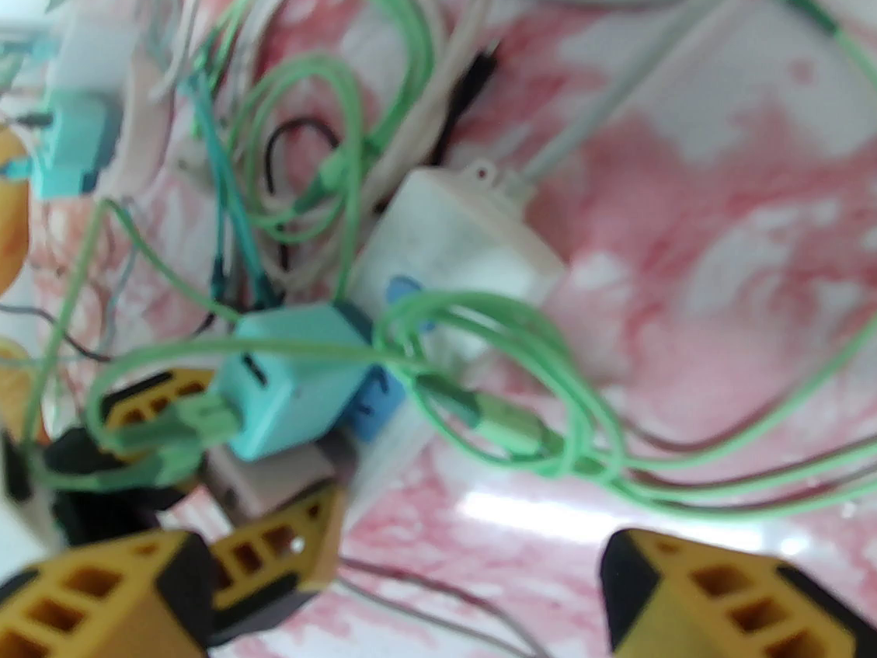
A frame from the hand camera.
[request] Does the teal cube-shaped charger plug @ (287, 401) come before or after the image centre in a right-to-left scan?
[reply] after
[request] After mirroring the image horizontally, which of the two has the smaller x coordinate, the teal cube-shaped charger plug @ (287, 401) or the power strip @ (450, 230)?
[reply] the power strip
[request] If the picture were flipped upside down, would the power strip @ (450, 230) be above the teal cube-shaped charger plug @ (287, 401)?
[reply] no
